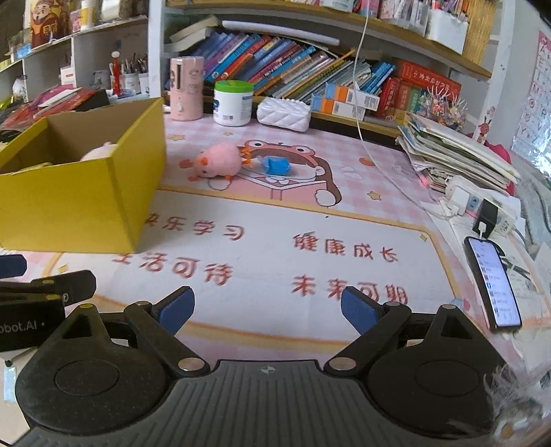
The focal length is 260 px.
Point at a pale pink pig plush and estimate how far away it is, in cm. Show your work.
Position in the image: (222, 159)
Edges: (220, 175), (223, 142)
Apparent size = √((223 - 220)² + (175 - 142)²) = 33 px
Actual size ≈ 5.0 cm
Depth = focal length × actual size / apparent size = 260 × 5.0 / 33 = 39.4 cm
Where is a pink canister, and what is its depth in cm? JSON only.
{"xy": [186, 70], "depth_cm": 49.4}
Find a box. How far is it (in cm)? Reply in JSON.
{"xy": [71, 205], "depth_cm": 20.1}
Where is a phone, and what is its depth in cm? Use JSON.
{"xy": [482, 257], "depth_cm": 28.2}
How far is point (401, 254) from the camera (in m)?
0.308
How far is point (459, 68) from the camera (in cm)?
51.2
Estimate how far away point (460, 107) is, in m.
0.543
